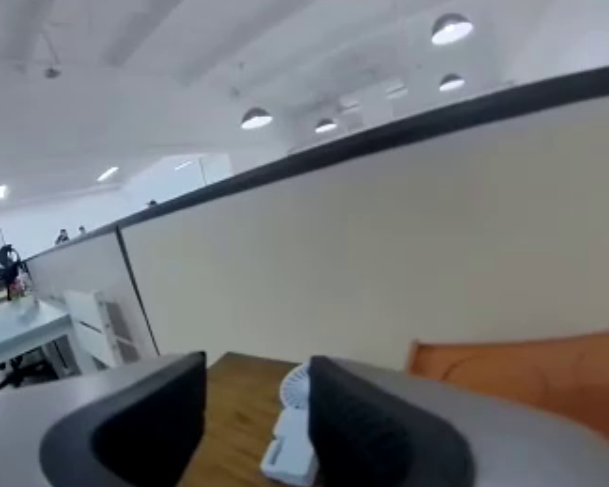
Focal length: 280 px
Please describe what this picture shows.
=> The picture shows a tilted view of a gripper over a grey surface with a white device on a brown wooden board, in front of a pale partition in a large, bright room with hanging lamps.
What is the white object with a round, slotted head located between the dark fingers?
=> It appears to be a small handheld fan.
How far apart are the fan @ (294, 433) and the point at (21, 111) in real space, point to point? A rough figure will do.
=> Around 425 centimeters
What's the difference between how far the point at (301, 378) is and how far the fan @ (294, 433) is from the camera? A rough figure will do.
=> Around 6 centimeters
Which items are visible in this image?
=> A gripper, a wooden board, a small white fan-like device, an orange object, a partition, a white table, a white chair and ceiling lamps are visible.
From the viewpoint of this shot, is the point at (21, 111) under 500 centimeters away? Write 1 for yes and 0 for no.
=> 1
